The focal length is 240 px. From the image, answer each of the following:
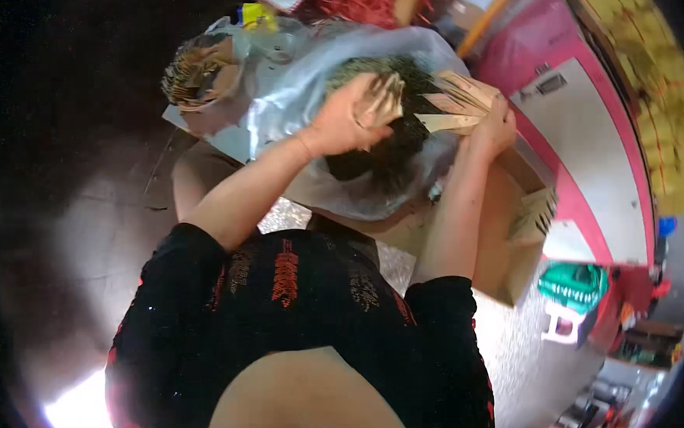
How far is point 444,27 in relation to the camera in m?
0.581

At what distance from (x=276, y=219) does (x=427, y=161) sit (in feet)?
2.306

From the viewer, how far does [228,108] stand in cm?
40.0

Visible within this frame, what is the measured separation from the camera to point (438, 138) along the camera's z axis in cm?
39.9

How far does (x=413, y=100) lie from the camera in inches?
15.98

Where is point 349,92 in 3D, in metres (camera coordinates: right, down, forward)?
(0.008, -0.141, 0.250)

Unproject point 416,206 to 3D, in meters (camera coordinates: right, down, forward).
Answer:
(0.147, -0.014, 0.453)

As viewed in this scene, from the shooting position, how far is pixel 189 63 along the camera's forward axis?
11.78 inches

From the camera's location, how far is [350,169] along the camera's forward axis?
401 millimetres

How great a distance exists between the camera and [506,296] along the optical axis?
481mm

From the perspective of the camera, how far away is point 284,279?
225 millimetres

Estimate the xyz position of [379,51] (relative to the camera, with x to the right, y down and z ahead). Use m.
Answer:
(0.067, -0.308, 0.371)

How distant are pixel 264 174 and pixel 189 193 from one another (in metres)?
0.198

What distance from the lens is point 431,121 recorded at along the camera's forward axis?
0.281m
